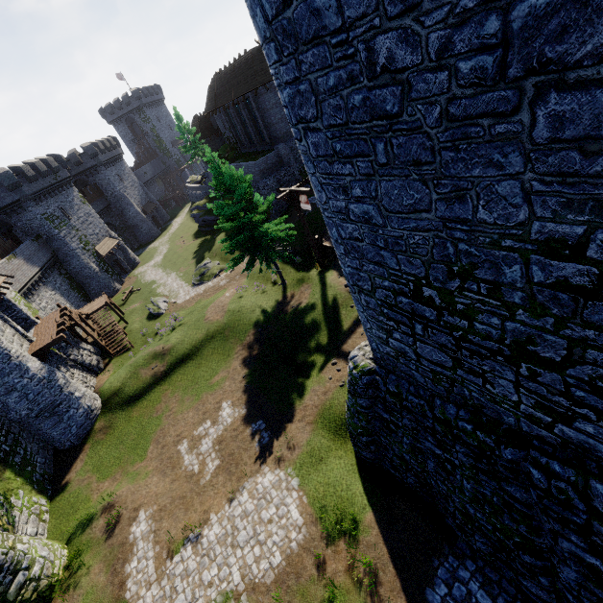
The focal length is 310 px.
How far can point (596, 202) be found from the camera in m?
2.84

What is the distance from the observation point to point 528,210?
3339 millimetres

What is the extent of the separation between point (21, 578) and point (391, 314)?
17537 millimetres

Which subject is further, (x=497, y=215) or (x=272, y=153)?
(x=272, y=153)

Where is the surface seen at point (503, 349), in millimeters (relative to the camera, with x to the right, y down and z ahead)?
(3216, 758, 4883)

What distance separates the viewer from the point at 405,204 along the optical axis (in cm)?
459

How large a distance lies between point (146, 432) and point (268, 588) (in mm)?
12637

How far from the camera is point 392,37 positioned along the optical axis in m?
3.32

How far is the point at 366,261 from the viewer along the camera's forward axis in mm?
6334

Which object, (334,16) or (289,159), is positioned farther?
(289,159)

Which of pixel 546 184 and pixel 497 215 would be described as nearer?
pixel 546 184

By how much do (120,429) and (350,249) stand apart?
21339 mm

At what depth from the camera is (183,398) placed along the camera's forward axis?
20.5 meters

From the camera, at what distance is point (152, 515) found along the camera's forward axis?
45.8ft

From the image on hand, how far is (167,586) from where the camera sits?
11.5 metres

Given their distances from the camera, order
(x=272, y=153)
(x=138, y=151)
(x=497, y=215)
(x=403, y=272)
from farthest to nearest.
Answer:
(x=138, y=151)
(x=272, y=153)
(x=403, y=272)
(x=497, y=215)

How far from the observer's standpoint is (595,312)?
3.45m

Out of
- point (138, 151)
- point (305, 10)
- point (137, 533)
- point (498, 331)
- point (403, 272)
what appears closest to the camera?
point (305, 10)

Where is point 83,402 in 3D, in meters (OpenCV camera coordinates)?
(-14.63, 6.80, 20.57)

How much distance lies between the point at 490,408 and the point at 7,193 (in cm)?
4709

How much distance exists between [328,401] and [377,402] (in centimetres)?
586

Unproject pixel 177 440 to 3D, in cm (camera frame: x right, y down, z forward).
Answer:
(-711, 794, 1755)

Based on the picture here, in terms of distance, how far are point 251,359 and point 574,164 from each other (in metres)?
19.5
